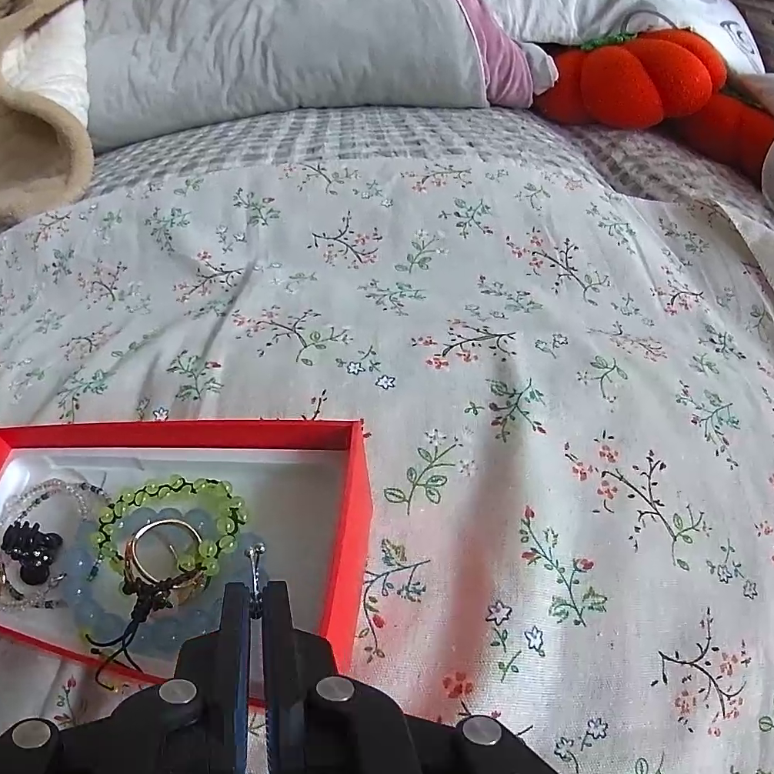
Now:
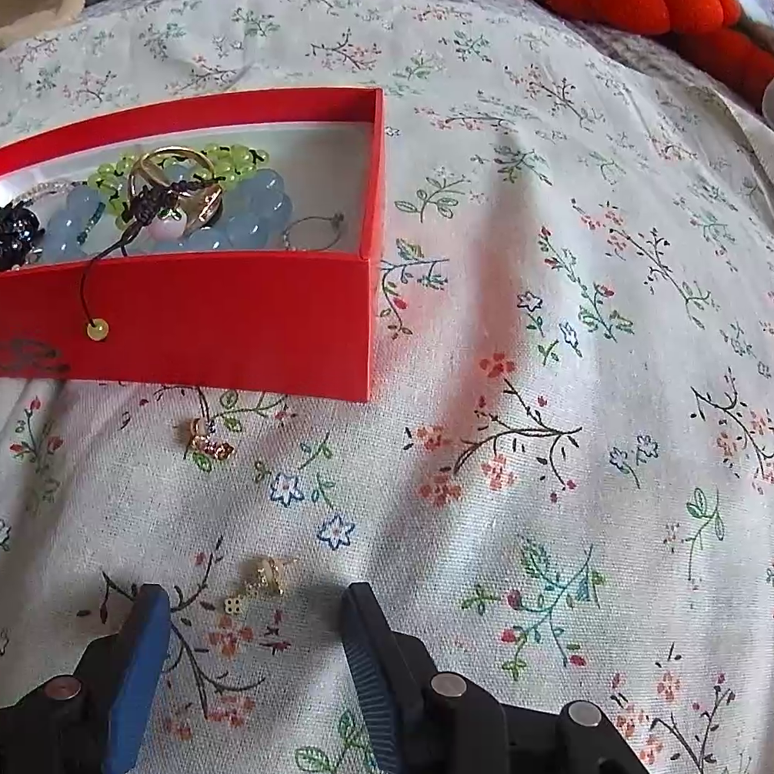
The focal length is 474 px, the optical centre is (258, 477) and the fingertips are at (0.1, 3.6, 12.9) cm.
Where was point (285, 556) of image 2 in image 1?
out of view
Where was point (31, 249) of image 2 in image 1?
[51, 566]
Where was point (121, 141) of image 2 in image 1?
[121, 448]
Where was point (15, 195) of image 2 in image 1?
[31, 478]
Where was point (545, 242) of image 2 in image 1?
[526, 529]
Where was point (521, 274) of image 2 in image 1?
[495, 578]
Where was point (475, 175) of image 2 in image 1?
[468, 433]
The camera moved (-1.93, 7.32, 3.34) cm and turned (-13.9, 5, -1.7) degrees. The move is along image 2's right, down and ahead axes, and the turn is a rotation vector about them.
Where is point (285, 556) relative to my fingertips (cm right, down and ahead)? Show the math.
Same point in image 1: out of view, so can't triangulate
Estimated depth ≈ 12.6 cm
Right of the camera = (x − centre x) × depth / focal length = (285 − 258) × 12.6 / 474 = 0.7 cm
Down from the camera = (y − centre y) × depth / focal length = (556 − 477) × 12.6 / 474 = 2.1 cm
Offset = (right, down, depth) − fingertips = (0.7, 2.1, 12.6) − (0.1, 3.6, 12.9) = (0.6, -1.5, -0.3) cm
Would closing now pinch that exact spot? maybe
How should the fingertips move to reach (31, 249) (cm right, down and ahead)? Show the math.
Same point in image 1: (51, 566)
Lens distortion: too large to triangulate
Estimated depth ≈ 14.1 cm
Right of the camera ≈ -8.1 cm
Down from the camera ≈ -8.1 cm
Offset = (right, down, depth) − fingertips = (-8.1, -8.1, 14.1) − (0.1, 3.6, 12.9) = (-8.2, -11.7, 1.2) cm
Would closing now pinch that exact spot? no
